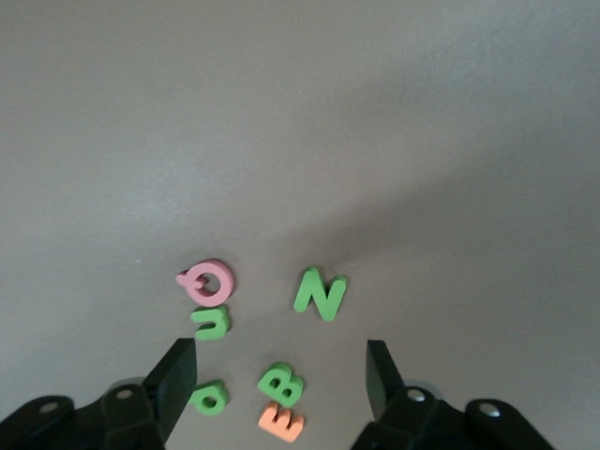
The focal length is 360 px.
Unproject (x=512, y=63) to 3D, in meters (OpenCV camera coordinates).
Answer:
(0.125, -0.099, 0.215)

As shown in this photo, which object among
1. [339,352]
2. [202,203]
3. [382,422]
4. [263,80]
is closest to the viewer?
[382,422]

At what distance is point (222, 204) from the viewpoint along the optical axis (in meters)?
0.25

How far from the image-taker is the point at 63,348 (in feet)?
0.92

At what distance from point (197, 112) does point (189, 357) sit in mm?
155

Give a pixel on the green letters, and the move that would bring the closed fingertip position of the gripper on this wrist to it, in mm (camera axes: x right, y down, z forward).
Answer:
(319, 294), offset (21, -17, 86)

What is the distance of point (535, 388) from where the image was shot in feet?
0.87

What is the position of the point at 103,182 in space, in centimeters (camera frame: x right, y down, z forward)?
(-13.7, -3.2, 24.8)

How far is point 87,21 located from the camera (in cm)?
22.4

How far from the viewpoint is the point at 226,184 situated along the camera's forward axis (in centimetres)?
24.3

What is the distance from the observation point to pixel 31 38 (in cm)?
22.9

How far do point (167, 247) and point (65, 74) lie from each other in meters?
0.13

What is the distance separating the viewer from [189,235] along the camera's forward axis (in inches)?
9.98

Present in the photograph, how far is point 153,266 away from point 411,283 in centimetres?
18.3

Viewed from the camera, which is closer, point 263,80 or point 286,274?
point 263,80

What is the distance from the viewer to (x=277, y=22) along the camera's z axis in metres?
0.22

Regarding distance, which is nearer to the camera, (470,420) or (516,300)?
(470,420)

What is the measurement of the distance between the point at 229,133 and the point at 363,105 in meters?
0.09
